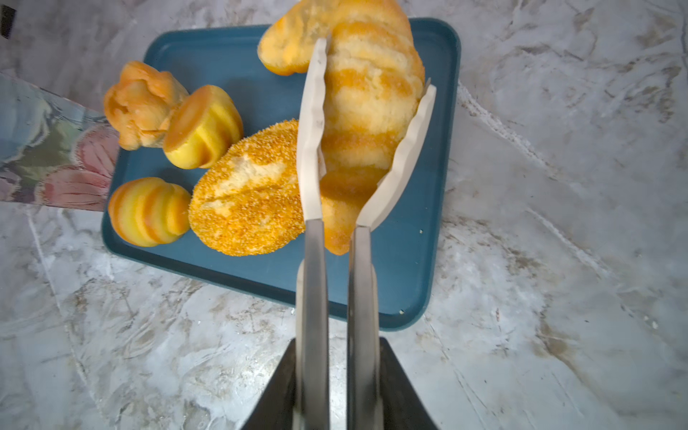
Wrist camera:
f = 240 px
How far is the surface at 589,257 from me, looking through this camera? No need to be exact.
Around 185 mm.
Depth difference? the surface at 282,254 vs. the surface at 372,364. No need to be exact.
Around 176 mm.
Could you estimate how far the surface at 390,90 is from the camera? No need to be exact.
Around 127 mm.
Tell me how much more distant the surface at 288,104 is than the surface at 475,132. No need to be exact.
Around 44 mm.
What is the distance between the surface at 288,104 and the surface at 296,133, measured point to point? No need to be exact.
Around 76 mm.
